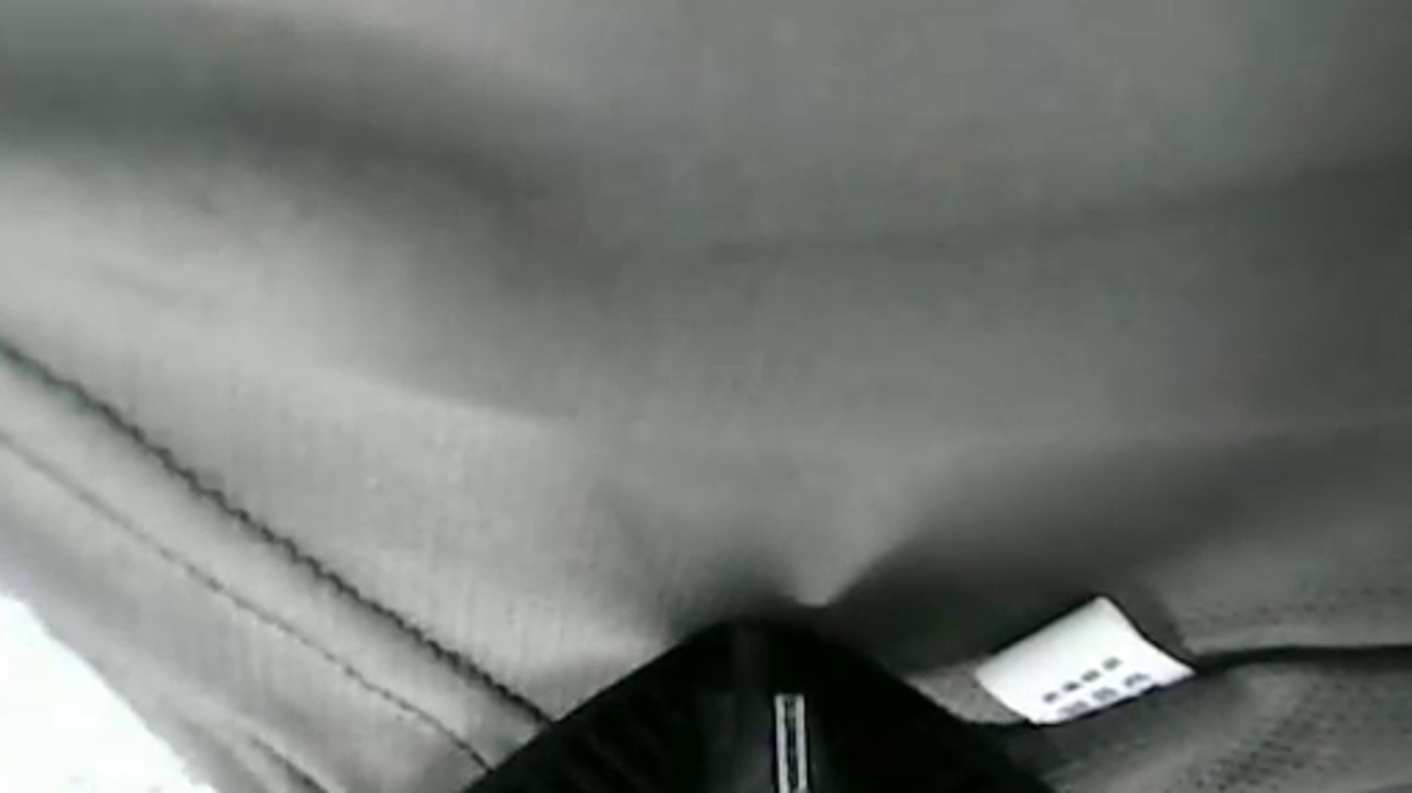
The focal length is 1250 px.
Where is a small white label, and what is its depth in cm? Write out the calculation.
Pixel: (1081, 667)
Edges: (993, 697), (1146, 635)
Span in pixels = sqrt((1146 - 993)^2 + (697 - 635)^2) = 165 px
Actual span: about 2.0 cm
Depth = focal length * actual span / span in pixels = 1250 * 2.0 / 165 = 15.2 cm
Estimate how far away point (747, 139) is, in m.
0.107
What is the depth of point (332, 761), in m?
0.150
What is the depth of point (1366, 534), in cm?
13.2
